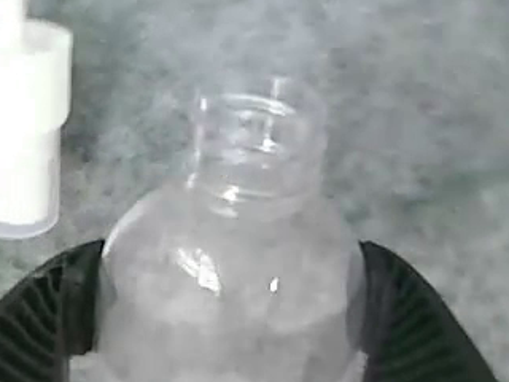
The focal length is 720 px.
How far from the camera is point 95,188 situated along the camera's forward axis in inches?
6.43

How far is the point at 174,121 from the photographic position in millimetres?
157

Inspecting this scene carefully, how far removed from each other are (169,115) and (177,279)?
0.042m

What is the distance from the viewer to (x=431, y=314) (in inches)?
4.49

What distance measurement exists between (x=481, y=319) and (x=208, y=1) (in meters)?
0.104

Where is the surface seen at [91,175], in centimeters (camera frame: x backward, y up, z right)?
(-16.2, 0.3, -3.7)

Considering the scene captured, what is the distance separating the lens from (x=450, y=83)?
6.07 inches

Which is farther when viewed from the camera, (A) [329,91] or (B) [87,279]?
(A) [329,91]

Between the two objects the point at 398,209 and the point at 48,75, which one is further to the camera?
the point at 398,209

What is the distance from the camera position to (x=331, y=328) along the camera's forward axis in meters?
0.133

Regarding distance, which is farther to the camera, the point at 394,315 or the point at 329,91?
the point at 329,91

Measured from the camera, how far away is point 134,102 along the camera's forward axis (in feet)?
0.506

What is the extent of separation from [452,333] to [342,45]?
67 mm

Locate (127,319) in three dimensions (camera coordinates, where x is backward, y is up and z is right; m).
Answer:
(-0.130, -0.023, -0.023)

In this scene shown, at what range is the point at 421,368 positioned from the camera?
0.103 metres

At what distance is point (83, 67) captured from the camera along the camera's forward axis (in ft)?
0.493

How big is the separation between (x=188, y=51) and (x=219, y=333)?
5.8 centimetres
